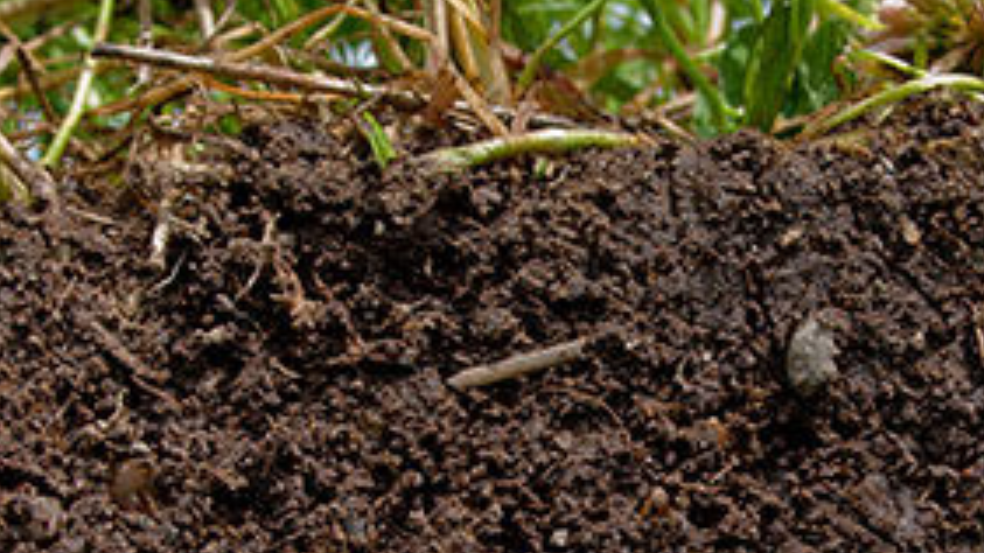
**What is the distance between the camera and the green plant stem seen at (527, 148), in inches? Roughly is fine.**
Roughly 6 in.

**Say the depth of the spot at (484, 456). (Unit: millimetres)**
Roughly 146 mm.

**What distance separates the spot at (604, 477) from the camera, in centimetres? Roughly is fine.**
Its depth is about 15 cm.

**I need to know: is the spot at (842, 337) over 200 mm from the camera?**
no

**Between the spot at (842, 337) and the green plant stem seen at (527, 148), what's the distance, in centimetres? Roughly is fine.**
Just about 3 cm.

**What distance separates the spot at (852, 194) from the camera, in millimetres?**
Approximately 151 mm.

